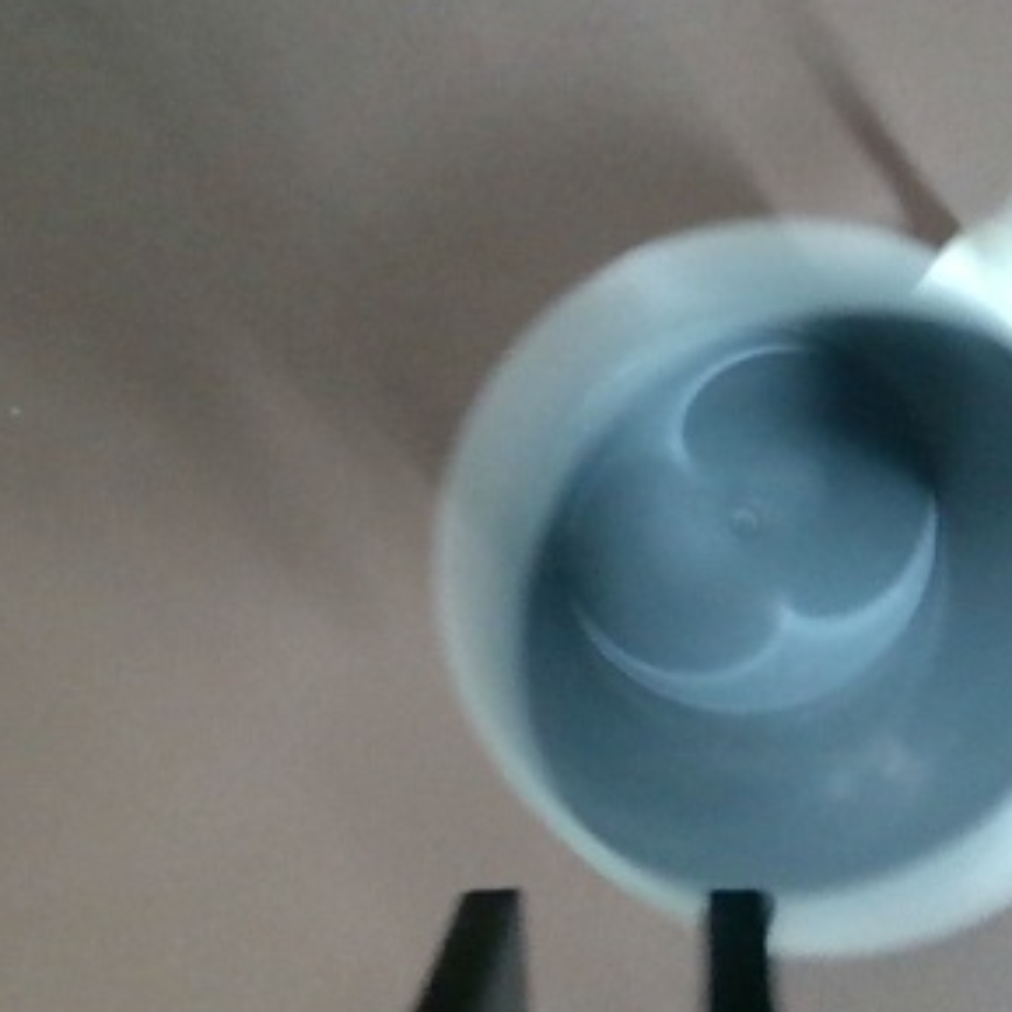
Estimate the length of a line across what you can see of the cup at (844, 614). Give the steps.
Real size: about 13.8 cm
Edges: (768, 222), (908, 944)
Apparent size = sqrt((908 - 768)^2 + (944 - 222)^2) = 735 px
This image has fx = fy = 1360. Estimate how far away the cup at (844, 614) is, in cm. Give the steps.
Depth = focal length * real size / apparent size = 1360 * 13.8 / 735 = 25.5 cm
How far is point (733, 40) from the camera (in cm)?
23.9
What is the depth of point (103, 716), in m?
0.253
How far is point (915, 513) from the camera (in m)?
0.257
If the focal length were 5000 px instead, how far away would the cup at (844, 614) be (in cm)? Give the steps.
Depth = focal length * real size / apparent size = 5000 * 13.8 / 735 = 93.9 cm
